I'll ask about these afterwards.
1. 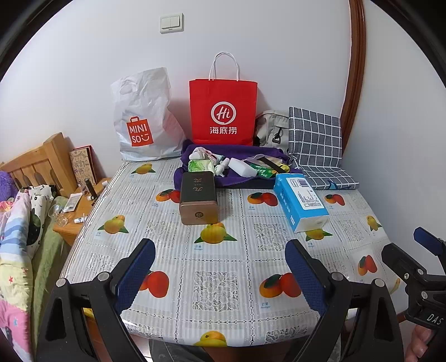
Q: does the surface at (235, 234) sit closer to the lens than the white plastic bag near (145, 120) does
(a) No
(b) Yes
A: b
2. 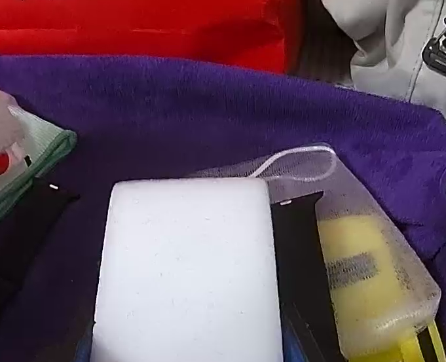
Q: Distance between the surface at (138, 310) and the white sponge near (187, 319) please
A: 1.3 cm
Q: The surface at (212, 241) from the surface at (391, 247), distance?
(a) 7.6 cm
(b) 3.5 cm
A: a
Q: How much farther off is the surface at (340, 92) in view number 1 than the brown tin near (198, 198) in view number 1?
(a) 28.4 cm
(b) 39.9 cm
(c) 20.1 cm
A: c
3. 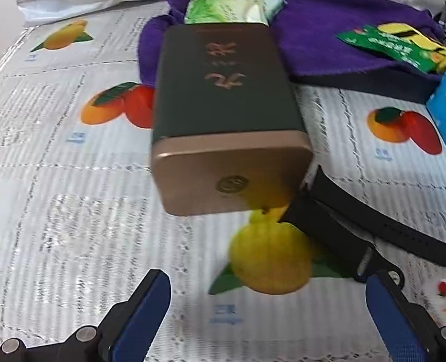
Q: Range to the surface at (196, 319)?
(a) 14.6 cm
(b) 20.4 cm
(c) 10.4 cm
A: a
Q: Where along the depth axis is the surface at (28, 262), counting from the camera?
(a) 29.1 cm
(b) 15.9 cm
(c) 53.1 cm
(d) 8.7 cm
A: b
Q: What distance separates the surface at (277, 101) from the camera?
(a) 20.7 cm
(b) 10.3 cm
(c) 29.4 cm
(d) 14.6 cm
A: d
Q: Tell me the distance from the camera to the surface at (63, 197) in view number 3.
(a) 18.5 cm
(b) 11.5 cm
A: a
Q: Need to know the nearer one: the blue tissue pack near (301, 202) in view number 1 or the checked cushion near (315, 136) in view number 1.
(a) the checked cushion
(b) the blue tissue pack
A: b
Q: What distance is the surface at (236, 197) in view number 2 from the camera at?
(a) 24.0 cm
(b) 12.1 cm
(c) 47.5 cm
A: b
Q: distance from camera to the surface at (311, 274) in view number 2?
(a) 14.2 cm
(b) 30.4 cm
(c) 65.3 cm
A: a
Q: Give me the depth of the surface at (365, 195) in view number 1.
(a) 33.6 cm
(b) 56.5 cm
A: b
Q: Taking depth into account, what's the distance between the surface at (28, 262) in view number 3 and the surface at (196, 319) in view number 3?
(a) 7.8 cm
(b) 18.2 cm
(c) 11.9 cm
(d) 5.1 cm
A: c
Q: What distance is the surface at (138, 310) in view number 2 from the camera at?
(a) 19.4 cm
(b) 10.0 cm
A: b
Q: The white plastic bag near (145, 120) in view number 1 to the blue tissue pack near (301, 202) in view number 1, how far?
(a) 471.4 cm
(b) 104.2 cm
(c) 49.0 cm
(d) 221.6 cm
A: c
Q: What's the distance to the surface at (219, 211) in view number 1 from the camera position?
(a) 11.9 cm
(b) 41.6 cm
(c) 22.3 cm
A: b
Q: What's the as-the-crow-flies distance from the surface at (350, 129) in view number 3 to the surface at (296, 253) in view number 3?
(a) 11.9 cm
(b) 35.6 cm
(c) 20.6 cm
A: a
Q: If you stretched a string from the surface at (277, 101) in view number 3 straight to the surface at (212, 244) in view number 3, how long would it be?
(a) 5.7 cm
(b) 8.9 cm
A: b
